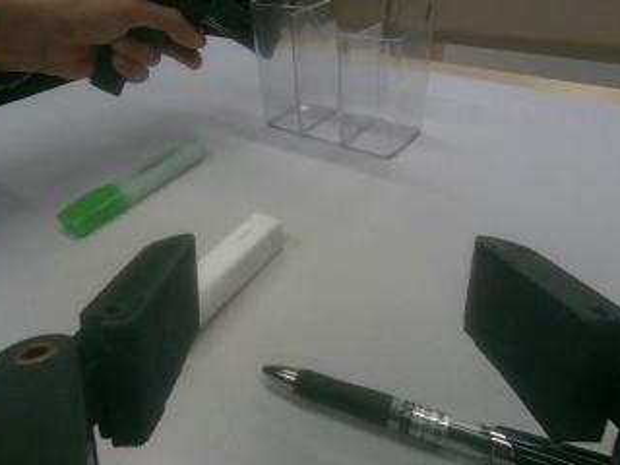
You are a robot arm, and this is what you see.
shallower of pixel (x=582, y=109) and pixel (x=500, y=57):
Pixel (x=582, y=109).
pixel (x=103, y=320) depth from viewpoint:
2.5 inches.
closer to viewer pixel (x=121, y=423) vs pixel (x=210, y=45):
Pixel (x=121, y=423).
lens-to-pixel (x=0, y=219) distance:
11.3 inches.
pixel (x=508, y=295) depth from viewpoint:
3.4 inches.
